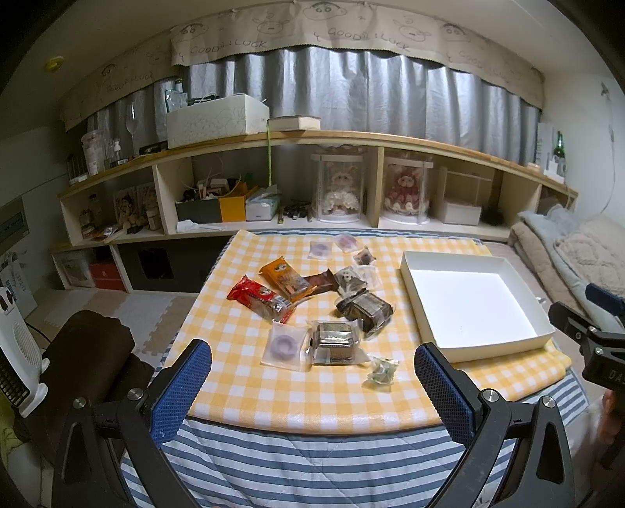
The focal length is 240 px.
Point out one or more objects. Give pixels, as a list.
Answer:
- beige fabric valance [351,35]

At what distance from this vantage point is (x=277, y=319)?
0.429 m

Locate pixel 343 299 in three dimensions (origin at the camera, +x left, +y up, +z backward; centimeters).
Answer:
(-5.6, -4.8, -45.6)

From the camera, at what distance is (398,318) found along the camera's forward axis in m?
0.439

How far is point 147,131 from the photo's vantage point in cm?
76.1

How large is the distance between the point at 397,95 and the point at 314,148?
1.415 feet

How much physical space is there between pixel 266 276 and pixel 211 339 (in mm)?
189

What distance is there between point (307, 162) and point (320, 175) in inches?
8.16

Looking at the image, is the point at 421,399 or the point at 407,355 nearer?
the point at 421,399

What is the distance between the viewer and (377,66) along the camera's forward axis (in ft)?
2.235

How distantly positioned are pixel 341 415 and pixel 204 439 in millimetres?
184

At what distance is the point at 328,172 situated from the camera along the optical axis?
72.5cm

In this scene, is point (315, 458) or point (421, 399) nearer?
point (315, 458)

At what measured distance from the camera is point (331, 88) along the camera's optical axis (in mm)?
747

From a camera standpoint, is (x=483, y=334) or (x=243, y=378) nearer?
(x=243, y=378)

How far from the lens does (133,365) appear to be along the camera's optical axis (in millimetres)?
481

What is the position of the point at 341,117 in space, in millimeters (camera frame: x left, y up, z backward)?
(-105, 579, -807)

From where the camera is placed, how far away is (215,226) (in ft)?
2.533
